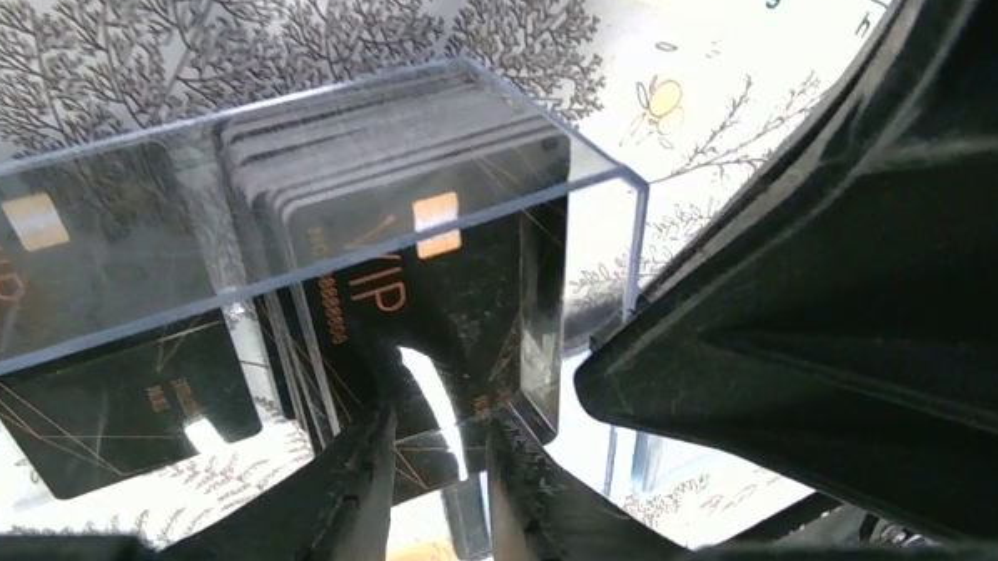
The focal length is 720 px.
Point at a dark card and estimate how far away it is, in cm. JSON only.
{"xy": [112, 413], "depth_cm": 17.1}
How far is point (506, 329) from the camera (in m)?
0.154
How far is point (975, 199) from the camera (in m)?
0.084
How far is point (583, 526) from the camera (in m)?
0.083
